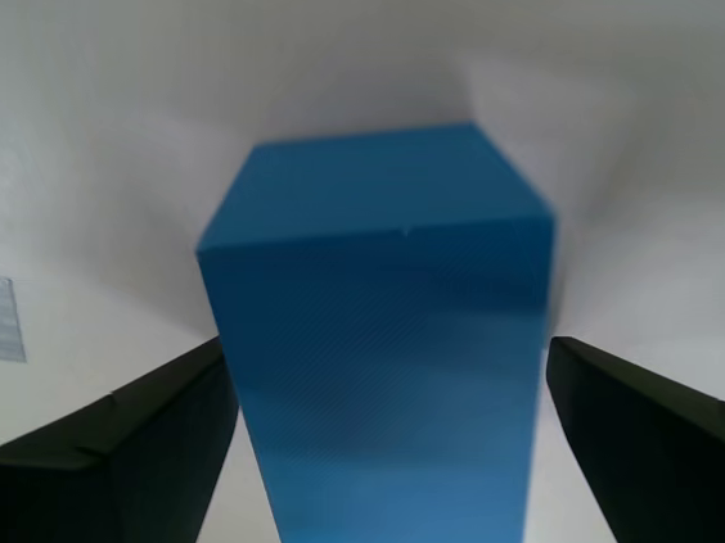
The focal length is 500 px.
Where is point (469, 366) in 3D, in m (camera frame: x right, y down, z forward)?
(0.016, 0.014, 0.075)

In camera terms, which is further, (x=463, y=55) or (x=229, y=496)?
(x=229, y=496)

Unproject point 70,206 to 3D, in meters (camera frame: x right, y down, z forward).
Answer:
(-0.058, -0.013, 0.096)

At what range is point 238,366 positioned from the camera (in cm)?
7.3

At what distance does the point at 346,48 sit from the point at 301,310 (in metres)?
0.047

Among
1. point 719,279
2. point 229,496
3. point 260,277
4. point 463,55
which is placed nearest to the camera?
point 260,277

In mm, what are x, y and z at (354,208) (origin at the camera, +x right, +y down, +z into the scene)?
(-1, -9, 68)

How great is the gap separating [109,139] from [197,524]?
7.0cm

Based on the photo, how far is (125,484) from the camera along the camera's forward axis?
2.38 inches

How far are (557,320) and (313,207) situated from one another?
0.076 metres

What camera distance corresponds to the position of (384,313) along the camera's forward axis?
0.070 meters

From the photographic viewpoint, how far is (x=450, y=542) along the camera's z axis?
0.100 meters

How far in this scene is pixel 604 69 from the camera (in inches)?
3.52

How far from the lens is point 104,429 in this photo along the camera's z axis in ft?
0.204

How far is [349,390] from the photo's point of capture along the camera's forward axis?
0.252 feet

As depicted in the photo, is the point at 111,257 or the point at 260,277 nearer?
the point at 260,277

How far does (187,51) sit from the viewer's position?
8.3 cm

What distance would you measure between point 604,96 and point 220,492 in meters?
0.144

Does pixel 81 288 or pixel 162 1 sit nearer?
pixel 162 1

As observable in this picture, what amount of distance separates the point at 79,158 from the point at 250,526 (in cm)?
12.4

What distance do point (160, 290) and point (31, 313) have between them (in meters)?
0.030

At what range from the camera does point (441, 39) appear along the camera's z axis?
8.5cm

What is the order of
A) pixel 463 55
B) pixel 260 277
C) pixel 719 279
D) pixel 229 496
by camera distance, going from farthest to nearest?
pixel 229 496
pixel 719 279
pixel 463 55
pixel 260 277
